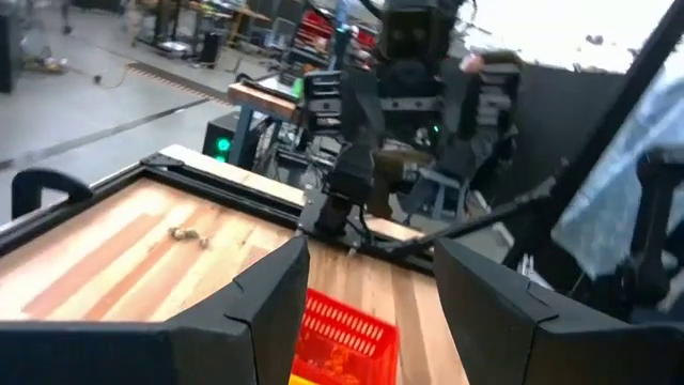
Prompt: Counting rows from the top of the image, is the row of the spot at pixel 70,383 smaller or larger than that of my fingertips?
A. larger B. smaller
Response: A.

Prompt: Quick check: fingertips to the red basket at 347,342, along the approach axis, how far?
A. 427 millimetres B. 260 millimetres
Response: B.

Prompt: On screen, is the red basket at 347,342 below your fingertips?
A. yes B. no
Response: A.

